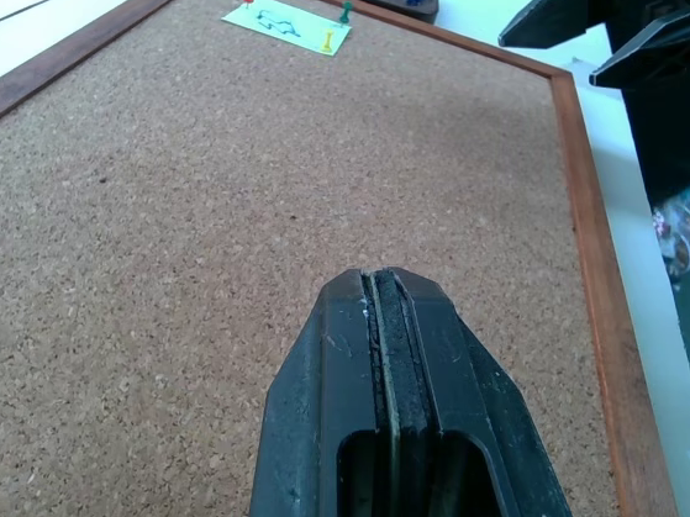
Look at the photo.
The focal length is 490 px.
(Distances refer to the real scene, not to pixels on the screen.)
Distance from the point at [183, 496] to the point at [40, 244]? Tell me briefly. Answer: It comes to 10.1 centimeters.
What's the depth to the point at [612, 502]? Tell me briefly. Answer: Approximately 15.5 centimeters.
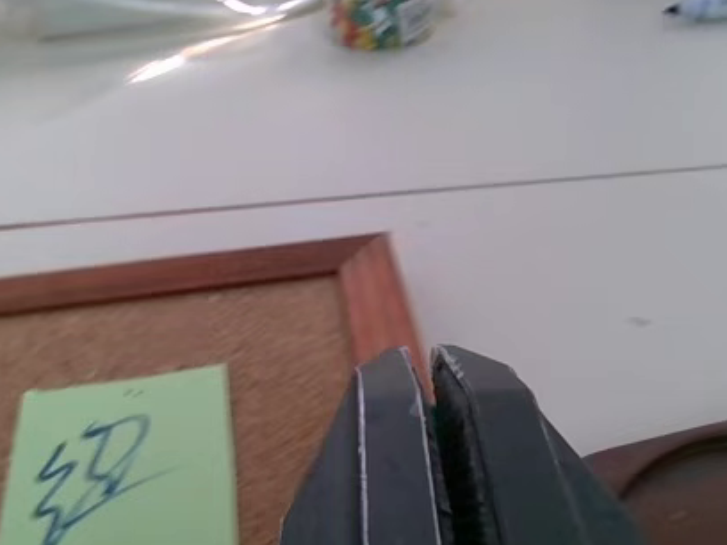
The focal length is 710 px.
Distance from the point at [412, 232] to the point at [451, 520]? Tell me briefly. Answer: It comes to 18.7 centimeters.
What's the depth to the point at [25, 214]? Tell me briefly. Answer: Approximately 26.7 centimeters.
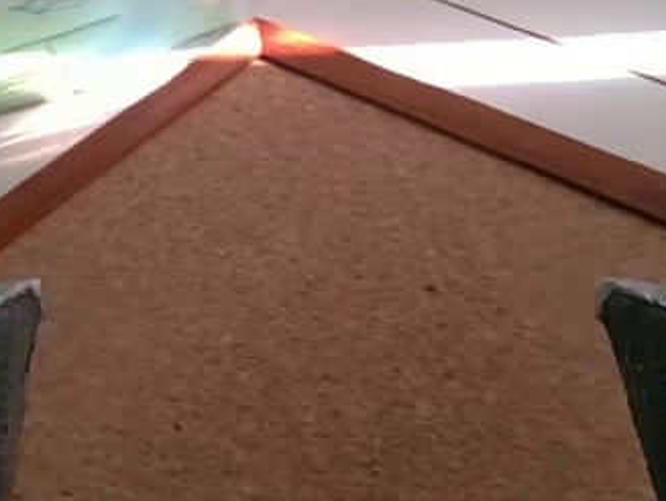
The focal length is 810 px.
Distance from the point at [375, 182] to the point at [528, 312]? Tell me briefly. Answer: It comes to 6.4 centimeters.
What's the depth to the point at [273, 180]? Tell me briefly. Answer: Approximately 24.6 centimeters.
